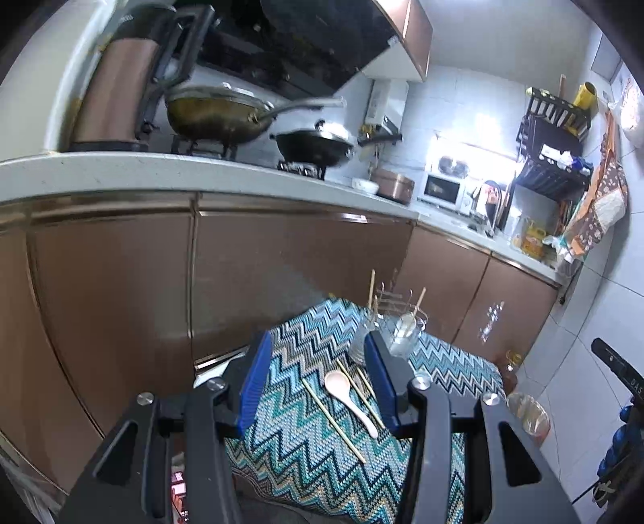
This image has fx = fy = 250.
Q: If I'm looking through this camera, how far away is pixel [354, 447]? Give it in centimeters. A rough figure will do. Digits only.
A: 30
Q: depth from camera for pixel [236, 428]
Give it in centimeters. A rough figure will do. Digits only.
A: 6
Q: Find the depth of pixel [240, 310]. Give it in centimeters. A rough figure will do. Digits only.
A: 48
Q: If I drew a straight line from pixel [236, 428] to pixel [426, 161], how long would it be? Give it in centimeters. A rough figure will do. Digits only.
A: 197
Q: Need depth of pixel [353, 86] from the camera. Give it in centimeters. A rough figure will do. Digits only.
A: 124
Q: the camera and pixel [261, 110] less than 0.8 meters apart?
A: yep
